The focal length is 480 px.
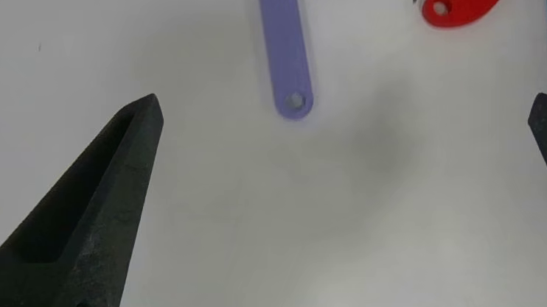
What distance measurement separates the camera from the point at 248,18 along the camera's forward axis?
0.775 feet

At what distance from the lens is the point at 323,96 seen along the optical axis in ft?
0.759

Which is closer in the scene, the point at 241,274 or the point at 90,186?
the point at 90,186

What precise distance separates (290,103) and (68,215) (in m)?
0.151

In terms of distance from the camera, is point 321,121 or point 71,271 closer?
point 71,271

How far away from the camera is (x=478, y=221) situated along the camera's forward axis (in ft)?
0.734

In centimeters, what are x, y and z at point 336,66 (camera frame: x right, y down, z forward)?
(3.2, -4.3, 23.3)

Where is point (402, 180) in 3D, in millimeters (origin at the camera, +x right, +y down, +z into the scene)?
(63, 13, 226)

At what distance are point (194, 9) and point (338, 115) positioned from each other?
0.088 metres

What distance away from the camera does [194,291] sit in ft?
0.722

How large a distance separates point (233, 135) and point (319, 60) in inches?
2.23

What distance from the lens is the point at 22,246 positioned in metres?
0.080

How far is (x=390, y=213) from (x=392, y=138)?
0.119 feet

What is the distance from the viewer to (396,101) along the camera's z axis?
9.10 inches

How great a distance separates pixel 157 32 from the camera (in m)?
0.235

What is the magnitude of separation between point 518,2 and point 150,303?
236 mm

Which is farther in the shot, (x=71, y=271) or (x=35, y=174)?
(x=35, y=174)

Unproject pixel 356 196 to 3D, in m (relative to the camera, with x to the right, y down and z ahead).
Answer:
(0.040, 0.020, 0.225)

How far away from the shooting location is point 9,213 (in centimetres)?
22.5

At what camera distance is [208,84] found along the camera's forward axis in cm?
23.2

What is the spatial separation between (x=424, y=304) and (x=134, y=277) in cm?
13.3
